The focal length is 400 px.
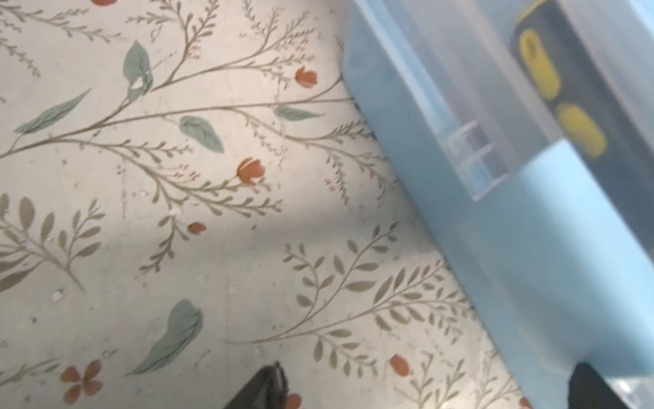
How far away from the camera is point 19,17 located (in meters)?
0.207

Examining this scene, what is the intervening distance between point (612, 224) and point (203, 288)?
0.498ft

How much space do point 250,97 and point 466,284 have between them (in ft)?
0.432

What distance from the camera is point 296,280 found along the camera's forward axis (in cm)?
18.3

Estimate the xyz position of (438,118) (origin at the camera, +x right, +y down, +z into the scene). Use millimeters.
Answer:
(34, -24, 116)

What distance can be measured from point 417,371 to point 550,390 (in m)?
0.054

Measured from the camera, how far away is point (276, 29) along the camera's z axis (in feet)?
0.706

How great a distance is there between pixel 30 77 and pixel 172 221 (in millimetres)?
84

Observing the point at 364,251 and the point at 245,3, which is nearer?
the point at 364,251

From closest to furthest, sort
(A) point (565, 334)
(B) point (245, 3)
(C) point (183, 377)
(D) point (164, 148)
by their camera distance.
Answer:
(A) point (565, 334) < (C) point (183, 377) < (D) point (164, 148) < (B) point (245, 3)

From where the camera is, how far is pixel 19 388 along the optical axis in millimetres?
170

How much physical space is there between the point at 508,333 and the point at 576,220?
105 millimetres

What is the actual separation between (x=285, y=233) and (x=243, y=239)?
0.056ft

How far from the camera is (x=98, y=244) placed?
0.601 feet

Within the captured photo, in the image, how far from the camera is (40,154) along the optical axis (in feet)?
0.627

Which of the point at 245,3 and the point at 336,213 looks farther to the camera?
the point at 245,3

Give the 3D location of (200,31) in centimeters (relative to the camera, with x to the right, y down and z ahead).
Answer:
(-5.9, -8.1, 21.2)

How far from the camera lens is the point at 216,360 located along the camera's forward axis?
174 millimetres

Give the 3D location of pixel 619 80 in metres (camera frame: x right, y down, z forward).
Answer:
(0.067, -0.026, 0.078)

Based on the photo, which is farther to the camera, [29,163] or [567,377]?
[29,163]

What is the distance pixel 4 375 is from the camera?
17.1cm

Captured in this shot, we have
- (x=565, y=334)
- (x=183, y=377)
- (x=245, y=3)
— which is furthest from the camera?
(x=245, y=3)

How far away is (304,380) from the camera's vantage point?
0.173 metres
